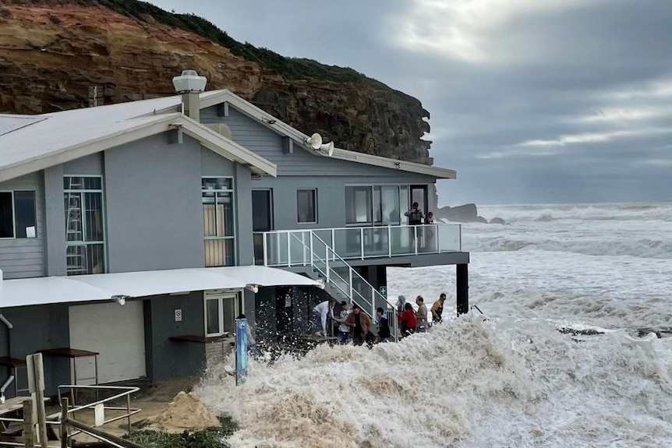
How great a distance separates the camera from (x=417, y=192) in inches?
1204

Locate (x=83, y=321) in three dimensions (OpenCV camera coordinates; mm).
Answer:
(-5654, 2178, 19875)

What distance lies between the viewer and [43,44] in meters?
62.8

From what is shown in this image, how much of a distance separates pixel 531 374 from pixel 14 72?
47.3m

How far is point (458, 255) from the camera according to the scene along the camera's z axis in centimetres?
2900

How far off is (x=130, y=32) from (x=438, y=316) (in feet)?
165

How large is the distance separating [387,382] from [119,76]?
50691mm

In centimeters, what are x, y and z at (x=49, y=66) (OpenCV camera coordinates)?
(-1984, -1090, 6156)

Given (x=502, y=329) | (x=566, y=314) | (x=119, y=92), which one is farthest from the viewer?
(x=119, y=92)

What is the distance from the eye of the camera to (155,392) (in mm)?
19406

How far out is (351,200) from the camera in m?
28.8

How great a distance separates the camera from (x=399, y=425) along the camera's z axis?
1791cm

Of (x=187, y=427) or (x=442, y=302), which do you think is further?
(x=442, y=302)

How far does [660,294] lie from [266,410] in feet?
100

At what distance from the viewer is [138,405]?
18.1 meters

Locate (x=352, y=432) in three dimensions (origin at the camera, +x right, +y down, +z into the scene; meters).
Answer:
(0.32, 3.96, 16.92)

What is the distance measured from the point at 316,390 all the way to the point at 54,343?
5.86 m

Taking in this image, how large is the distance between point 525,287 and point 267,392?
32.2 meters

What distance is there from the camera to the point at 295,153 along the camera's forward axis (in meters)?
27.1

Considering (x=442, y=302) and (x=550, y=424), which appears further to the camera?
(x=442, y=302)

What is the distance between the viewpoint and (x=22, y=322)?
18.6 metres

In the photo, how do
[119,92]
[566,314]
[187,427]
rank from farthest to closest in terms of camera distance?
[119,92]
[566,314]
[187,427]
